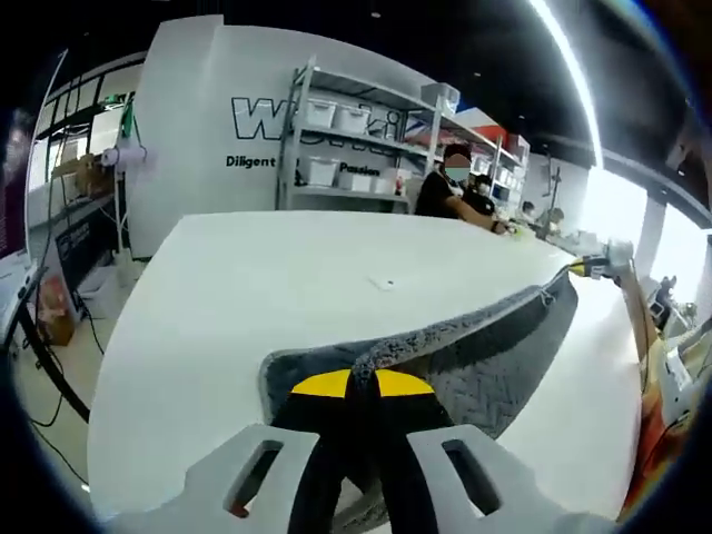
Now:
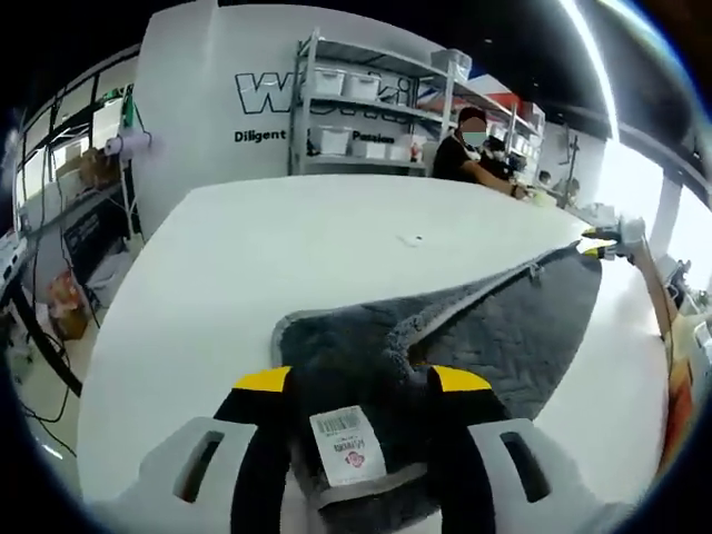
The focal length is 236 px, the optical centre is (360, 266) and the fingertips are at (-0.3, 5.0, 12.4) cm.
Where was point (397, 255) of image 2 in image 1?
[371, 297]
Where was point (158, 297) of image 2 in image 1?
[160, 326]
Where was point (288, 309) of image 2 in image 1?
[272, 348]
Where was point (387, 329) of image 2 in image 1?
[354, 363]
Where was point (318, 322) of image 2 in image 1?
[297, 359]
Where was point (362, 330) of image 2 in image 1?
[333, 367]
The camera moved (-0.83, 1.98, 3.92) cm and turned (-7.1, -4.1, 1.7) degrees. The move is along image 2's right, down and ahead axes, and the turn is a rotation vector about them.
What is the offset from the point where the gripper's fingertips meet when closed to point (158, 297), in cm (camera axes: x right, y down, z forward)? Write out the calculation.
In image 1: (160, 326)
Lens distortion: too large to triangulate
Depth ≈ 20.1 cm
Right of the camera ≈ -23.8 cm
Down from the camera ≈ 3.6 cm
From the fingertips = (right, down, depth) - fingertips = (-23.8, 3.6, 20.1) - (-0.3, 5.0, 12.4) = (-23.5, -1.4, 7.7) cm
Between the fingers? no
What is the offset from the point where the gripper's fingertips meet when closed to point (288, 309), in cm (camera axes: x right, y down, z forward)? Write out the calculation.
In image 1: (272, 348)
Lens distortion: small
Without the rotation = (272, 348) rotated by (7.1, 4.1, -1.7) degrees = (295, 317)
Shift in y = 317 - 309 = 8 px, too small to triangulate
Depth ≈ 22.2 cm
Right of the camera ≈ -7.0 cm
Down from the camera ≈ 4.2 cm
From the fingertips = (right, down, depth) - fingertips = (-7.0, 4.2, 22.2) - (-0.3, 5.0, 12.4) = (-6.7, -0.8, 9.8) cm
Between the fingers? no
